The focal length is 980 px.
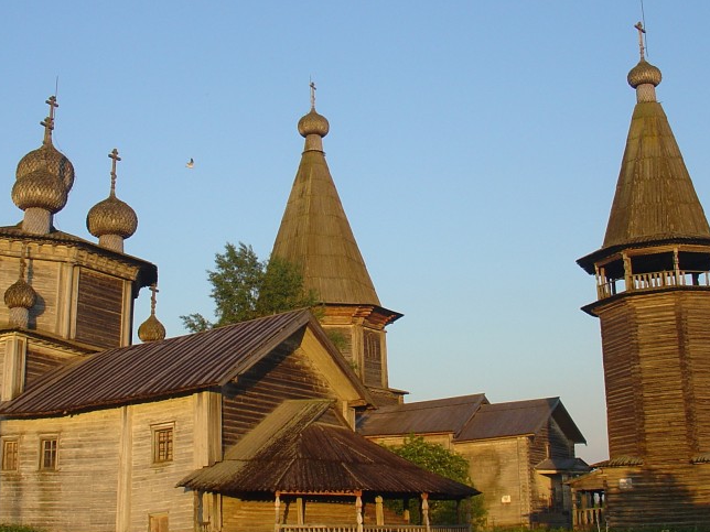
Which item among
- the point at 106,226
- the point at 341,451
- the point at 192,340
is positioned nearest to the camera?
the point at 341,451

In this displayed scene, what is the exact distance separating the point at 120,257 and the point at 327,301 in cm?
1374

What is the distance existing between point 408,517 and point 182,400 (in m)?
7.19

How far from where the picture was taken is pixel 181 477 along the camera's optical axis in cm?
2414

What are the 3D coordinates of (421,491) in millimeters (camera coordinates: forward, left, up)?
(23527, -1585, -5403)

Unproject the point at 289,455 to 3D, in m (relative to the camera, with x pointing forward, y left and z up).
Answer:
(23.09, 1.55, -4.48)

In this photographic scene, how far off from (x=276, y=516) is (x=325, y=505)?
13.8 ft

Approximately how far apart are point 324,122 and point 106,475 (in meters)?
31.2

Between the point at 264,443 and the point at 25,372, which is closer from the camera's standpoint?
the point at 264,443

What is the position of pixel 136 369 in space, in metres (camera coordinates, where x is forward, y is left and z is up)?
(27.51, 6.19, -2.93)

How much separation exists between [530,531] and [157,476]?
621 inches

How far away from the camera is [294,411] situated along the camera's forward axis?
85.7 feet

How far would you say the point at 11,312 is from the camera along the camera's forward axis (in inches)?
1187

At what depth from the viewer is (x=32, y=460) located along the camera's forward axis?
90.7 feet

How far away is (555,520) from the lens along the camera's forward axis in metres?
38.1

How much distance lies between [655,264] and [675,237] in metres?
2.74

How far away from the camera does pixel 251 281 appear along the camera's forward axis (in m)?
39.5

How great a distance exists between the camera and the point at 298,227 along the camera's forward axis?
49.1 meters

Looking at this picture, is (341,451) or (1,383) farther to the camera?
(1,383)

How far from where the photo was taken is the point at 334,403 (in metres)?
27.4

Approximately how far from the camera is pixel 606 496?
1362 inches

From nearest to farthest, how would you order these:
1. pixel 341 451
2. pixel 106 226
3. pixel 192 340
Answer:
1. pixel 341 451
2. pixel 192 340
3. pixel 106 226
